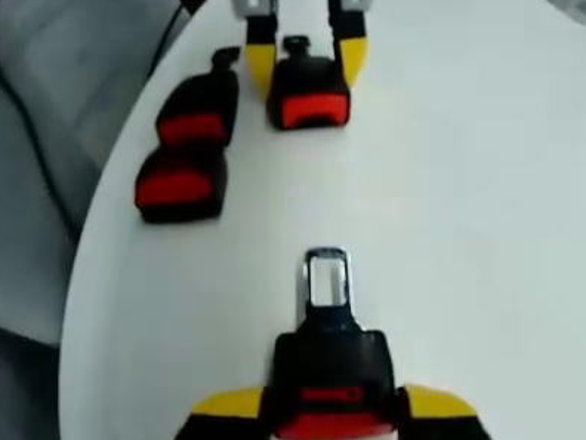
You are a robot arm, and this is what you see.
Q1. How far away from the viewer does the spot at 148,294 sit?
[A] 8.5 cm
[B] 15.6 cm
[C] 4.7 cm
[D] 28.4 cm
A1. B

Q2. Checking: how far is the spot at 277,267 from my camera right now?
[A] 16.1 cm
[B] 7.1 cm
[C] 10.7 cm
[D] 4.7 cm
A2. A

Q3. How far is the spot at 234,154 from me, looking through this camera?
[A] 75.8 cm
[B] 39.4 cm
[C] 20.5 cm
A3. C

